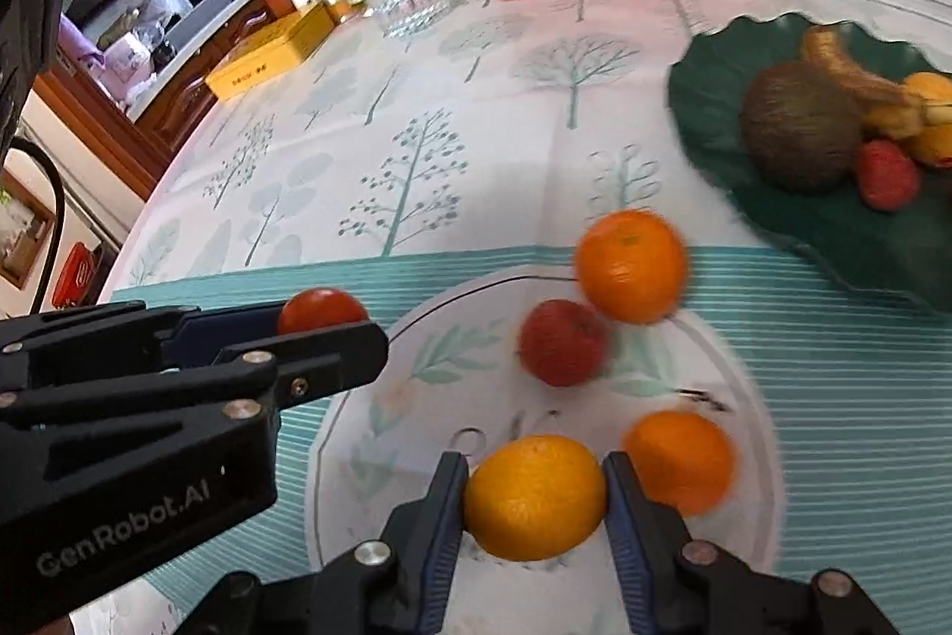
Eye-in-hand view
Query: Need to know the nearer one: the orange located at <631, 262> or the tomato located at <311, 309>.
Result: tomato
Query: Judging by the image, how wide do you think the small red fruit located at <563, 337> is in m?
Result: 0.034
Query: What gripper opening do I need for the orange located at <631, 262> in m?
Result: 0.045
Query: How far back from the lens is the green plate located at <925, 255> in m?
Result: 0.159
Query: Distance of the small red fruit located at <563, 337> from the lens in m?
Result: 0.166
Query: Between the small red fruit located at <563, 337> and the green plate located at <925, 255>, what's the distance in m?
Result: 0.180
